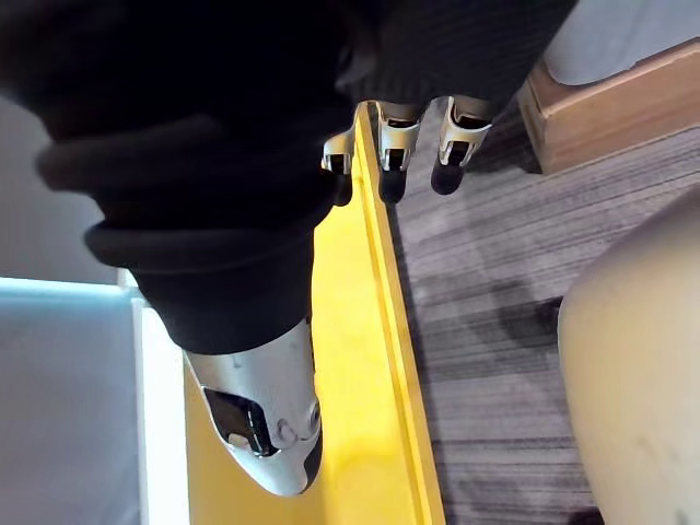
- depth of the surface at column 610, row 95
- 38.3 cm.
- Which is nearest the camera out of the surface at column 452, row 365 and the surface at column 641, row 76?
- The surface at column 641, row 76.
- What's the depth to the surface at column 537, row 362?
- 54.8 cm.
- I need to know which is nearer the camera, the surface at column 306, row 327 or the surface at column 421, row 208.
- The surface at column 306, row 327.
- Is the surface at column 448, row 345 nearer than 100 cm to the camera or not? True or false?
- True.
